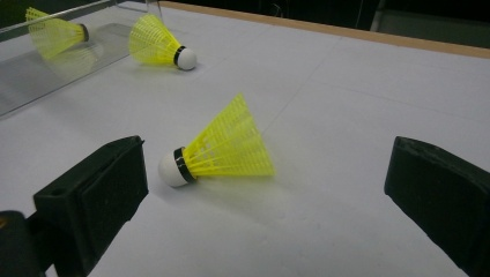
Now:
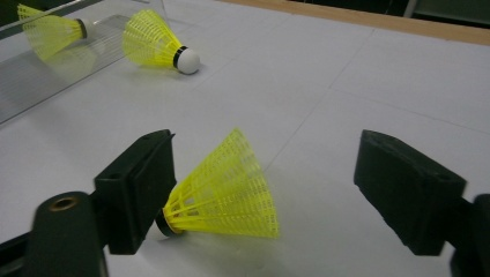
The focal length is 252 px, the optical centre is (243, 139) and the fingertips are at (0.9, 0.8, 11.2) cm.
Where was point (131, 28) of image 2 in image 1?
[137, 29]
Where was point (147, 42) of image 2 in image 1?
[151, 41]
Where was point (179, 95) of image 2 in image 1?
[180, 86]
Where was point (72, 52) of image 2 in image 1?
[74, 53]
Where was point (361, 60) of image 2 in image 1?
[332, 60]
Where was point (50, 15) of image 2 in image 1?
[55, 18]
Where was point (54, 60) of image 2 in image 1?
[58, 59]
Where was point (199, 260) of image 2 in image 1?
[211, 199]
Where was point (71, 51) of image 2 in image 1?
[72, 52]
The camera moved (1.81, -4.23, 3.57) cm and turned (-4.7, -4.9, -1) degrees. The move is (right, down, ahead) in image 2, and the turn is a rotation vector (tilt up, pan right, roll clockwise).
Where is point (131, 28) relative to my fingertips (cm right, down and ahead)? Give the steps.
In image 1: (137, 29)
Lens distortion: small
Without the rotation = (137, 29) rotated by (4.7, 4.9, 1) degrees = (160, 6)
Shift in x = 160 - 131 = 29 px
Pixels from centre = 160 - 243 = -83 px
Depth = (focal length * move right - pixels from centre * move ahead) / shift = (252 * 1.81 - (-83) * 3.57) / 29 = (456.12 - (-296.31)) / 29 = 752.43 / 29 = 25.9 cm
Right of the camera ~ -11.7 cm
Down from the camera ~ -11.6 cm
From the fingertips = (right, down, depth) - fingertips = (-11.7, -11.6, 25.9) - (0.9, 0.8, 11.2) = (-12.6, -12.4, 14.7) cm
Between the fingers? no
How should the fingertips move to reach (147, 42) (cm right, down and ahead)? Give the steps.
In image 1: (151, 41)
Lens distortion: small
Without the rotation = (151, 41) rotated by (4.7, 4.9, 1) degrees = (174, 18)
Shift in x = 174 - 147 = 27 px
Pixels from centre = 174 - 243 = -69 px
Depth = (focal length * move right - pixels from centre * move ahead) / shift = (252 * 1.81 - (-69) * 3.57) / 27 = (456.12 - (-246.33)) / 27 = 702.45 / 27 = 26.0 cm
Right of the camera ~ -10.1 cm
Down from the camera ~ -10.1 cm
From the fingertips = (right, down, depth) - fingertips = (-10.1, -10.1, 26.0) - (0.9, 0.8, 11.2) = (-11.0, -10.9, 14.8) cm
Between the fingers? no
